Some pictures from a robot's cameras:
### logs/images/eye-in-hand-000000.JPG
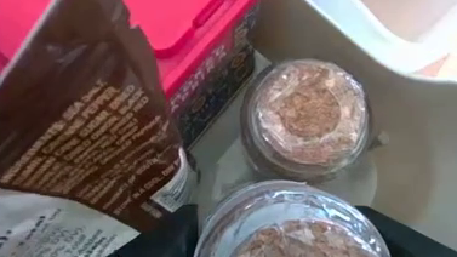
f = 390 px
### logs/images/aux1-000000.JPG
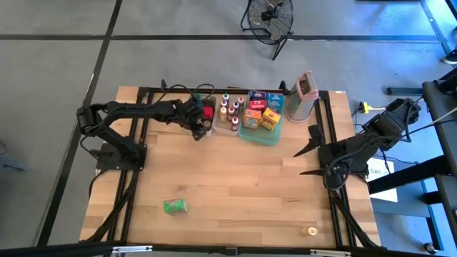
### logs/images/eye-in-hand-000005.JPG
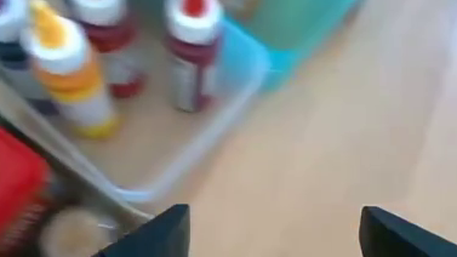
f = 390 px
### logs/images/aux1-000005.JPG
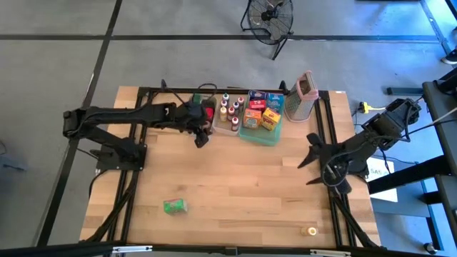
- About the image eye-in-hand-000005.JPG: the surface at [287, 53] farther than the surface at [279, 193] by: 44 mm
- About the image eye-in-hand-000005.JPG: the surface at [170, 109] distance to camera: 303 mm
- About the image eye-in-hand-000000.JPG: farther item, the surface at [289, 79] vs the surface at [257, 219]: The surface at [289, 79]
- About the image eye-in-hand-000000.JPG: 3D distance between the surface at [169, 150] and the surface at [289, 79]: 38 mm
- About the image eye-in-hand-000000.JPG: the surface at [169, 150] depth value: 97 mm
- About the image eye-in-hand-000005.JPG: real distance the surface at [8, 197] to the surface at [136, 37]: 181 mm
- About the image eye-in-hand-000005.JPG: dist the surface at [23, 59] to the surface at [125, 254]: 194 mm
